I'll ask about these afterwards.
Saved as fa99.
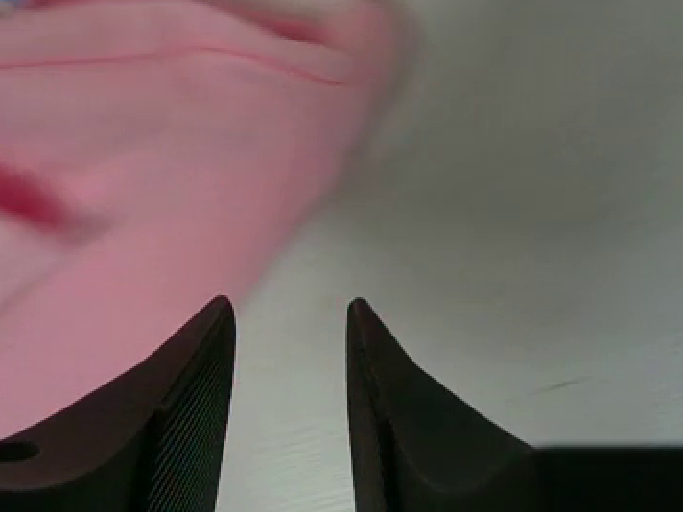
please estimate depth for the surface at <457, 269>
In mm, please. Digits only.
173
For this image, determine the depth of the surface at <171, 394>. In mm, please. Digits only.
96
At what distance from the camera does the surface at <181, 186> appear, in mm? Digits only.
166
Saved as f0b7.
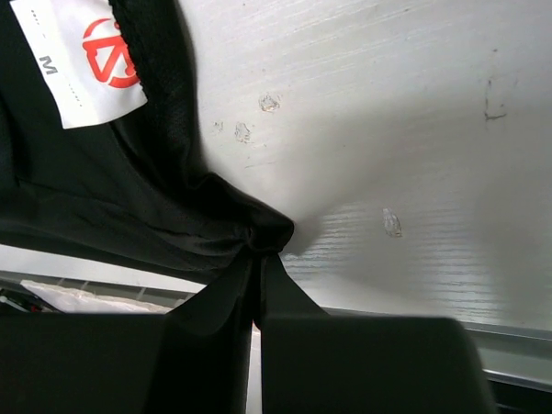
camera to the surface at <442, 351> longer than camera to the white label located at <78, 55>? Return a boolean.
false
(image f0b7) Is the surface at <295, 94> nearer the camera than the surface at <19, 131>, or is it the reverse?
surface at <295, 94>
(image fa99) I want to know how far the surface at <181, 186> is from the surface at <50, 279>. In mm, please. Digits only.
52
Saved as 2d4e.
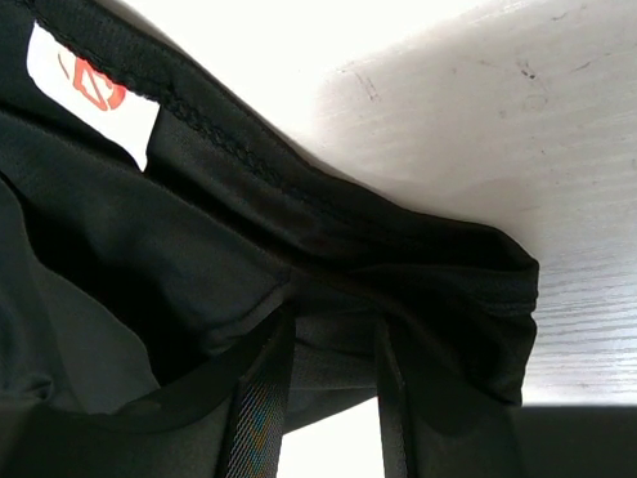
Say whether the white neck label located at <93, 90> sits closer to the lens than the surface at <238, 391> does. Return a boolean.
false
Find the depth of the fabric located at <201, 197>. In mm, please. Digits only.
131
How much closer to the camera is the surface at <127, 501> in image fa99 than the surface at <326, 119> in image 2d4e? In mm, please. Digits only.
38
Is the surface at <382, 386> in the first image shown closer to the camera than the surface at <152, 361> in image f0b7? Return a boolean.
false
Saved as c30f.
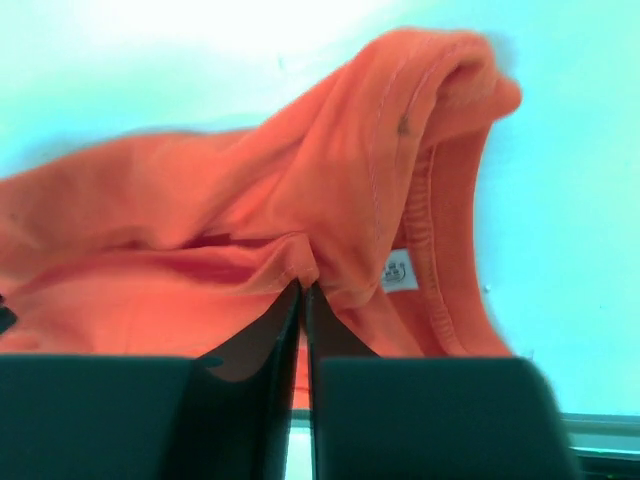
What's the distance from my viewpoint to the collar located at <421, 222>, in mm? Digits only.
160
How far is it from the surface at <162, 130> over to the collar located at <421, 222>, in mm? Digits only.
112
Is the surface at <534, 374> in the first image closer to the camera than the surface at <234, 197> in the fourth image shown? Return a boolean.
false
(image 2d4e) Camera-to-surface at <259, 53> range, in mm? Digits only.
98
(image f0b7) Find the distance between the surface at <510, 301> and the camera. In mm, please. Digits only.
117
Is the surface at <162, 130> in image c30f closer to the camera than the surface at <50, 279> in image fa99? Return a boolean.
true
